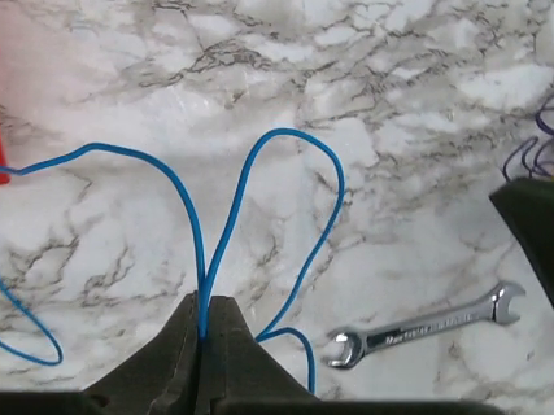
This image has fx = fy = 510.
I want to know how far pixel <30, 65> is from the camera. approx. 22 cm
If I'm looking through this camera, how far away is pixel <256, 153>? approx. 26 cm
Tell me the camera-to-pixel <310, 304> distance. approx. 29 cm
